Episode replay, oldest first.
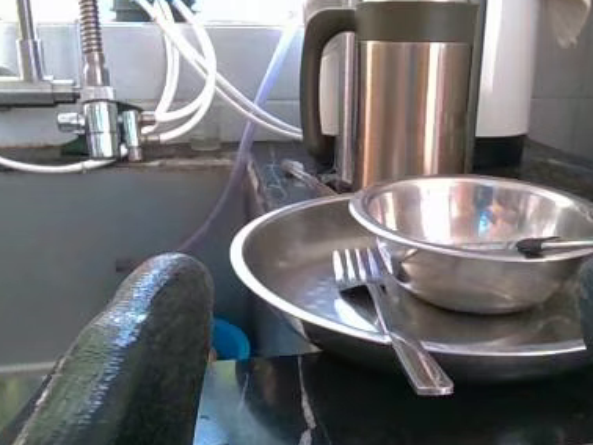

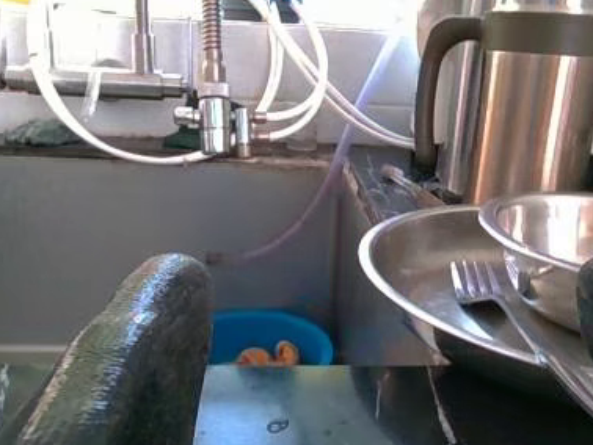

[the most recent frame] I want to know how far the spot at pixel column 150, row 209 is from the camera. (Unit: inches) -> Approx. 25.4 in
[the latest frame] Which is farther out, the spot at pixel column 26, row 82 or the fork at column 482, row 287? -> The spot at pixel column 26, row 82
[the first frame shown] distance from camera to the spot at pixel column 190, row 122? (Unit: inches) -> Approx. 19.4 in
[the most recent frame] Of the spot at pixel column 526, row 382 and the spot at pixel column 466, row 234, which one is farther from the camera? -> The spot at pixel column 466, row 234
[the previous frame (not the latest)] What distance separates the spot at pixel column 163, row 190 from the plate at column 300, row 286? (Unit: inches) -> Approx. 14.3 in
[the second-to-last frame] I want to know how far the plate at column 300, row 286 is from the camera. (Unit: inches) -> Approx. 12.0 in
